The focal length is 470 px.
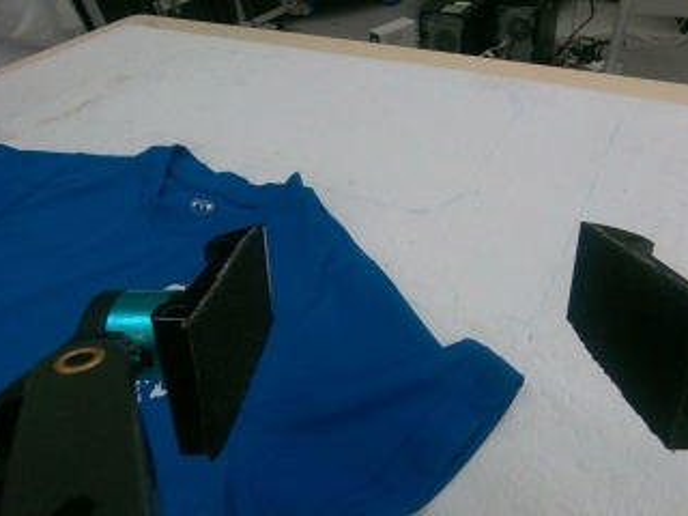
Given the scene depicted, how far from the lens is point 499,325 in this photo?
0.22 metres

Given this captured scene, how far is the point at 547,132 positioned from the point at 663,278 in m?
0.29

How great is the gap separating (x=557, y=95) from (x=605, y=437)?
289 millimetres

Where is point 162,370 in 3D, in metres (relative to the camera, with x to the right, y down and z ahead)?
(-0.029, 0.018, 0.078)

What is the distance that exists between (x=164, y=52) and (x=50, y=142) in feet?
0.67

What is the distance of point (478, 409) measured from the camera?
191 millimetres

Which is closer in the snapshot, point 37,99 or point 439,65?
point 439,65

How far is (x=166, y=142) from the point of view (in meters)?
0.41

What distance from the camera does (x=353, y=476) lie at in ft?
0.59

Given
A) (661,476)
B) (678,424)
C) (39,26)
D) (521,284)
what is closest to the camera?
(678,424)

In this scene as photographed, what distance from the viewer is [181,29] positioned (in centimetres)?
63.7

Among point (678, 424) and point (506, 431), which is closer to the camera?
point (678, 424)

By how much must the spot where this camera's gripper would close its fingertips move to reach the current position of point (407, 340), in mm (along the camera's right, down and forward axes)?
(14, 32, 106)

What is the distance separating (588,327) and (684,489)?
0.12 metres

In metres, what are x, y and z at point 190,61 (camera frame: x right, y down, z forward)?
(-0.174, -0.224, 0.542)

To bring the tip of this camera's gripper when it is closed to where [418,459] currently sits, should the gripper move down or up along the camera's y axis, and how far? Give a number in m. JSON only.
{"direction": "down", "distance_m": 0.073}

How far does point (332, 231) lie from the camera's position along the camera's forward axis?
0.895 ft

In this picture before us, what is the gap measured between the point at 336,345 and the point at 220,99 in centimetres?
32.1

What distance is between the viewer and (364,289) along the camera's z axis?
0.789ft

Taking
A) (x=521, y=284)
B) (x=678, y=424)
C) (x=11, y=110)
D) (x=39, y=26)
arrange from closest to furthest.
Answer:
(x=678, y=424) → (x=521, y=284) → (x=11, y=110) → (x=39, y=26)

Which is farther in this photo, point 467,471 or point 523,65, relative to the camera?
point 523,65

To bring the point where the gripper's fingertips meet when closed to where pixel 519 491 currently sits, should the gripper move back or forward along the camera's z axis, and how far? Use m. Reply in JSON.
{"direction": "forward", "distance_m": 0.058}

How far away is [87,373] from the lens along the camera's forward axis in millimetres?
66

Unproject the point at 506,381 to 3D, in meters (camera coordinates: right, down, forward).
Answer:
(0.069, 0.053, 0.194)

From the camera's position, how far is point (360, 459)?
185 mm

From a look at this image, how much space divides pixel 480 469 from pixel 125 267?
230 mm

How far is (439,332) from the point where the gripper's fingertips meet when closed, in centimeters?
12.2
